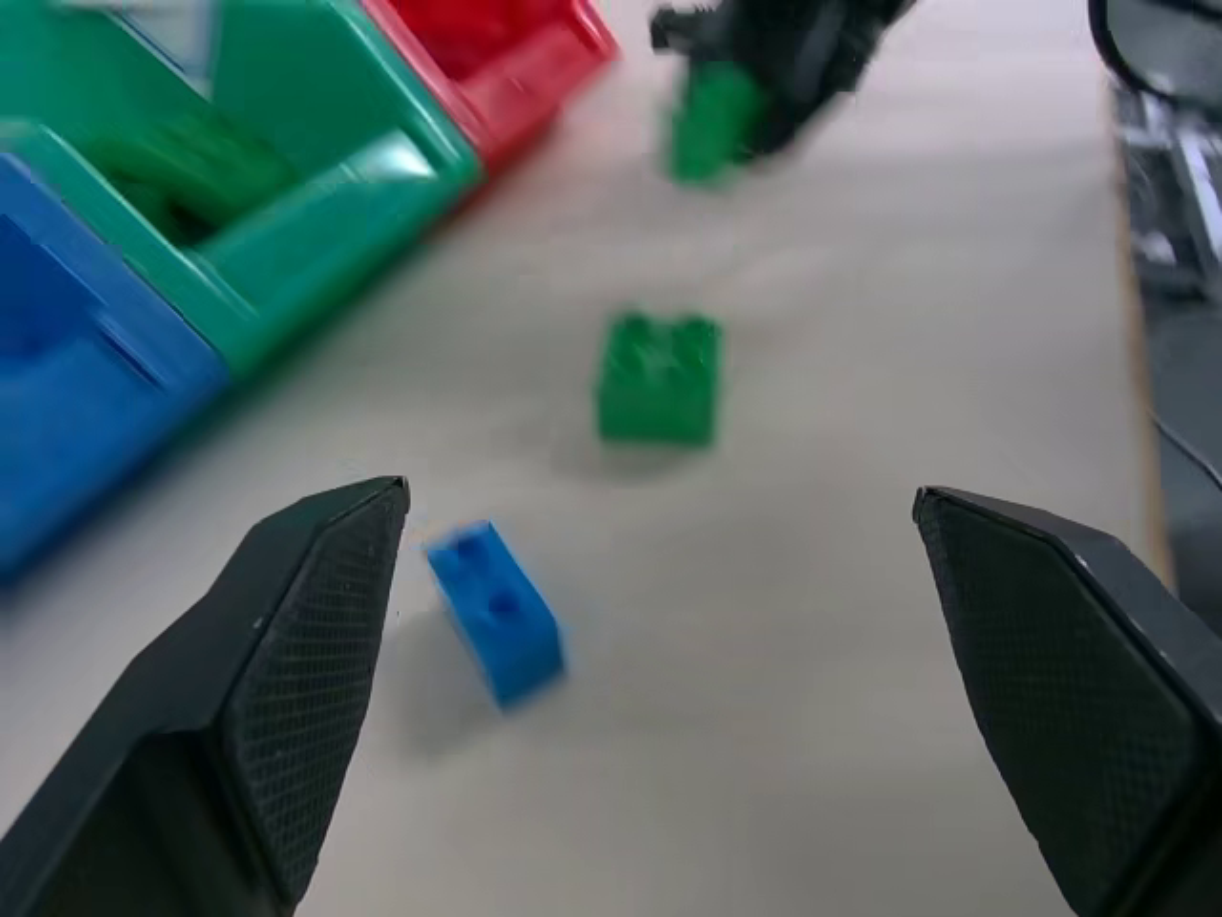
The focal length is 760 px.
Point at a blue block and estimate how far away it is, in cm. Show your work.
Pixel: (503, 616)
Endpoints: (456, 533), (539, 685)
Size in pixels = √((539 - 456)² + (685 - 533)²) = 173 px
Physical size ≈ 3.6 cm
Depth = focal length × physical size / size in pixels = 760 × 3.6 / 173 = 15.8 cm
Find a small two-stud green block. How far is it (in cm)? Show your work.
Pixel: (659, 363)
Endpoints: (654, 441), (661, 320)
Size in pixels = √((661 - 654)² + (441 - 320)²) = 121 px
Physical size ≈ 3.4 cm
Depth = focal length × physical size / size in pixels = 760 × 3.4 / 121 = 21.4 cm
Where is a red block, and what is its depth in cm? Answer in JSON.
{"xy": [503, 65], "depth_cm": 29.1}
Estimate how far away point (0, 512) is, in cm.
15.7
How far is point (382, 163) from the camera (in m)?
0.242
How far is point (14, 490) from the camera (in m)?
0.159
